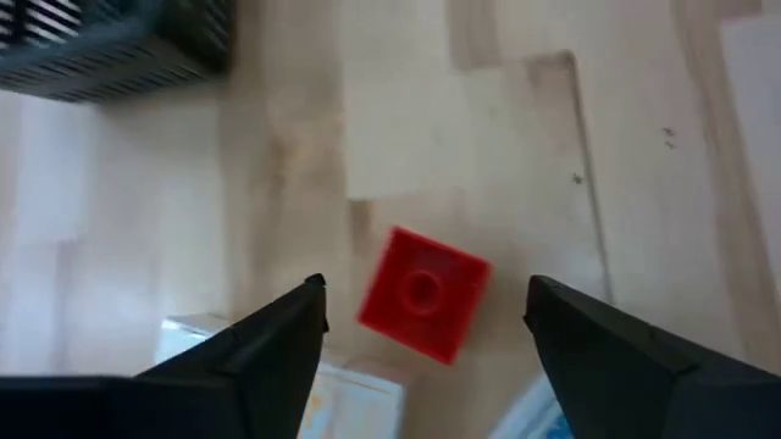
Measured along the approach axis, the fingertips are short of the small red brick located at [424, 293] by 1 centimetre.
